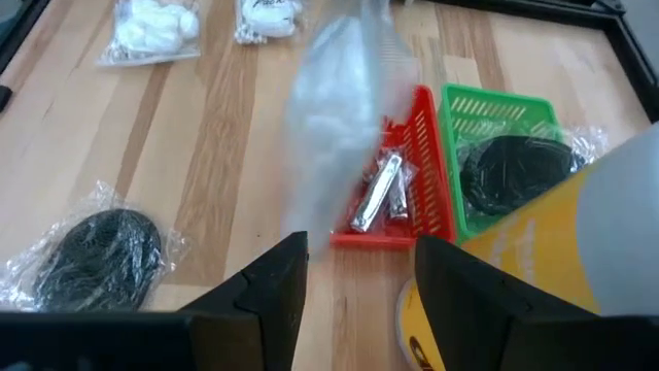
[request] Would the centre of the photo get closer to the white packet at column 157, row 34 if the white packet at column 157, row 34 were nudged slightly rightward?
[reply] yes
[request] Counting pixel columns from the left edge, does the green tray at column 481, row 113 come after the middle column?
[reply] yes
